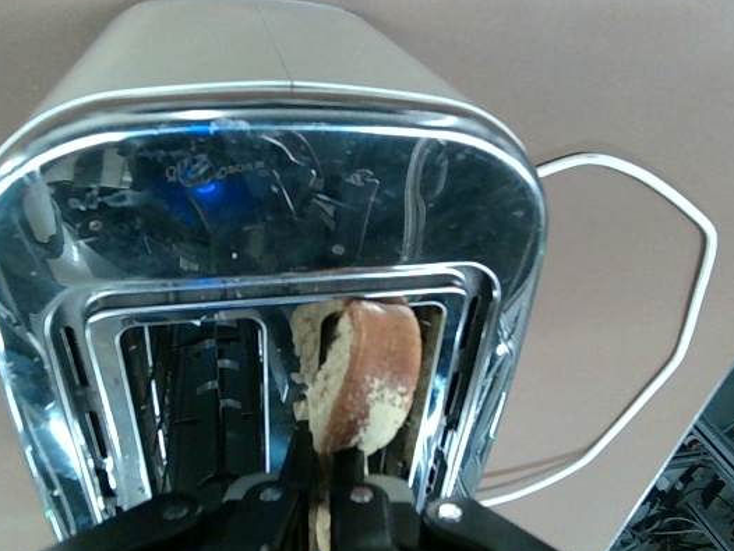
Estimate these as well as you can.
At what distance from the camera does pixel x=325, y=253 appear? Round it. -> About 0.14 m.
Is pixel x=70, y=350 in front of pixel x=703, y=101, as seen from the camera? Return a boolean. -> True
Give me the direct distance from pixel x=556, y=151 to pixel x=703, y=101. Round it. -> About 0.11 m.
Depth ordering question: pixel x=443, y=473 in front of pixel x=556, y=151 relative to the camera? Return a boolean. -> True
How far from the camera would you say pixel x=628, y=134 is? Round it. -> About 0.36 m.
